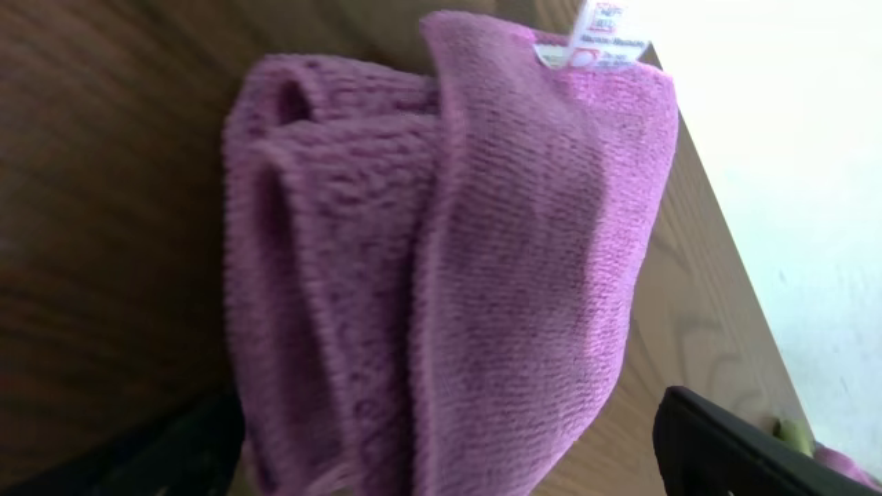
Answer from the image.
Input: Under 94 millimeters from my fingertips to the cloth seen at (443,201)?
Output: yes
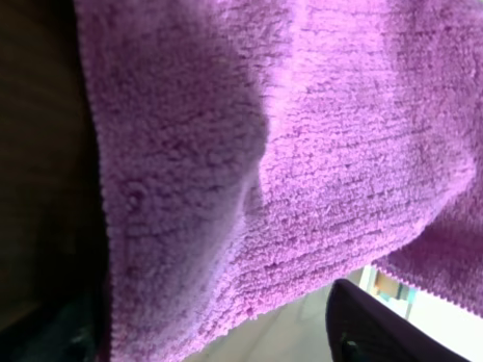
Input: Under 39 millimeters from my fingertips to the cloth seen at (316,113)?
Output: no
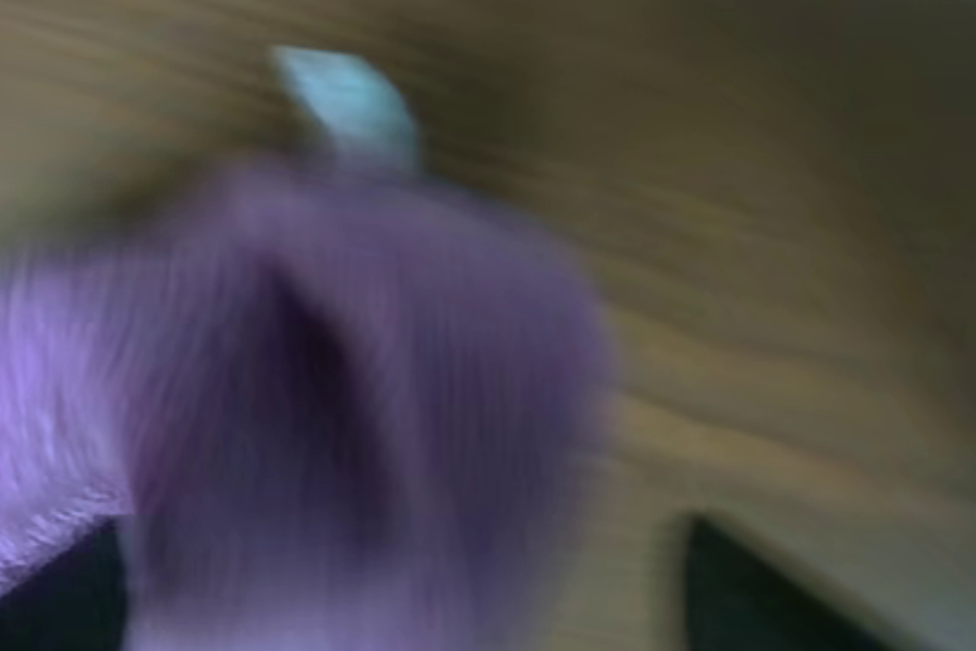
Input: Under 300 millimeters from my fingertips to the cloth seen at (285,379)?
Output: yes
